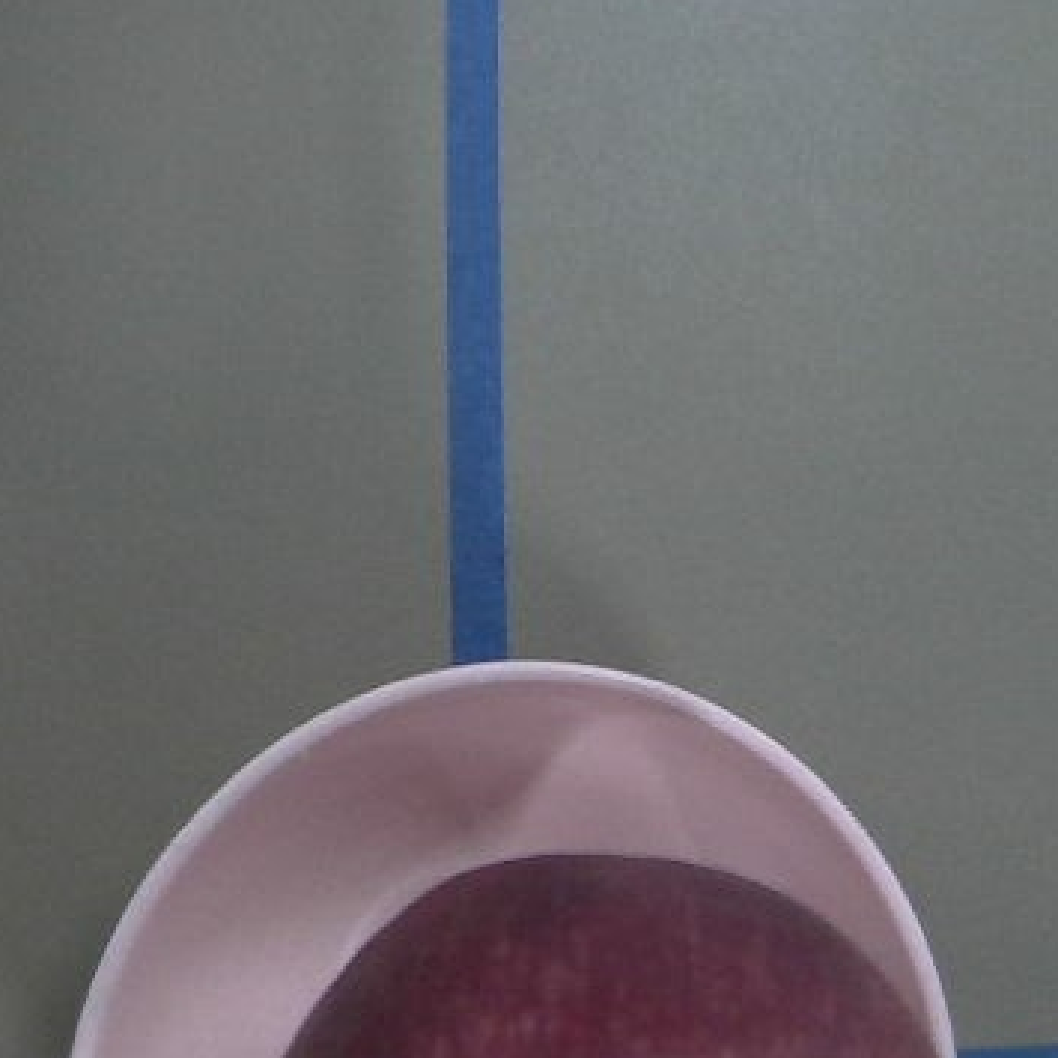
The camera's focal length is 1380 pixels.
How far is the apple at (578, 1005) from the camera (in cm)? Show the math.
Real size ≈ 7.0 cm
Endpoints: (317, 1005), (904, 1005)
Size in the image = 904 − 317 = 587 px
Depth = focal length × real size / size in the image = 1380 × 7.0 / 587 = 16.5 cm
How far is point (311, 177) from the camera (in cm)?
25.3
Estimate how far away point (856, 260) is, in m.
0.265
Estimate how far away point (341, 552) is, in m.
0.245
